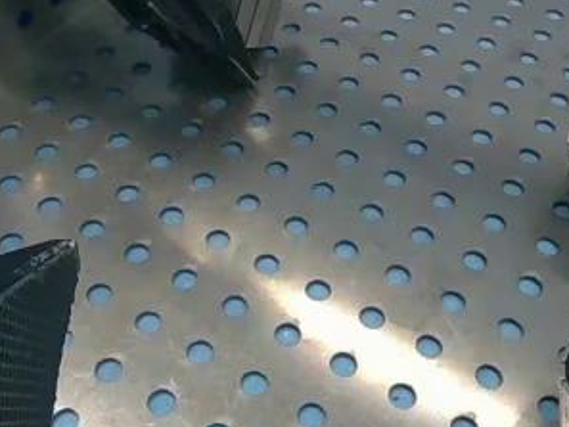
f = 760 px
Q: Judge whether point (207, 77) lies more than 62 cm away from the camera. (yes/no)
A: no
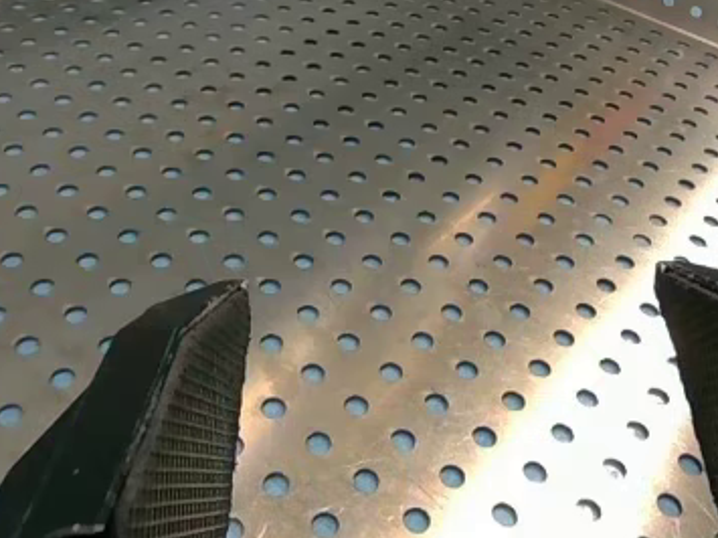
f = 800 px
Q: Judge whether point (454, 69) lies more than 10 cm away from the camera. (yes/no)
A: yes
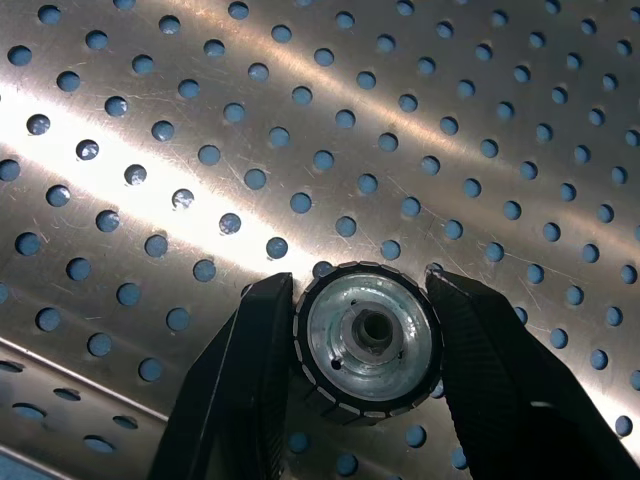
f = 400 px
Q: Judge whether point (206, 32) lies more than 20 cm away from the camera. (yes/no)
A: no
